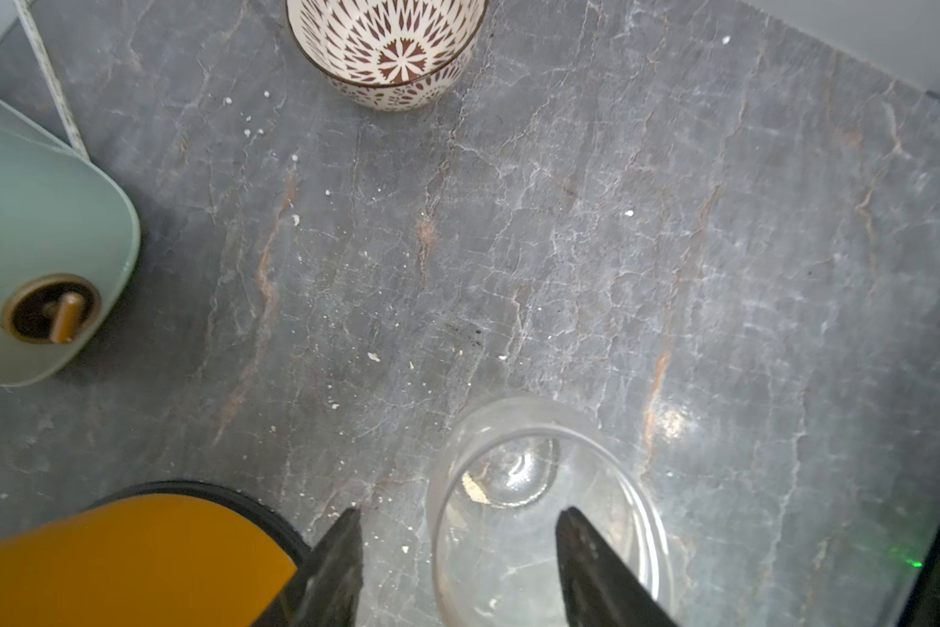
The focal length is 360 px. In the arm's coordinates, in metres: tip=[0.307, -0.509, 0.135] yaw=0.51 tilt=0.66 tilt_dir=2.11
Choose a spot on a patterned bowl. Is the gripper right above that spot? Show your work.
Patterned bowl: pixel (390, 47)
Going straight down, the gripper lands at: (465, 448)
Error right in the picture ≈ -0.049 m
Error up in the picture ≈ 0.249 m
Picture right, in the arm's axes = (cos(yaw), sin(yaw)) = (cos(0.51), sin(0.51)) = (0.873, 0.488)
Picture up, in the arm's axes = (-sin(yaw), cos(yaw)) = (-0.488, 0.873)
Move = error right × picture right + error up × picture up = -0.049 × (0.873, 0.488) + 0.249 × (-0.488, 0.873) = (-0.164, 0.193) m
Goal = tip + move = (0.307, -0.509) + (-0.164, 0.193) = (0.143, -0.316) m
Length of the move = √((-0.164)² + 0.193²) = 0.253 m
Lined up (within 0.02 m)? 0.253 ≥ 0.02, so no
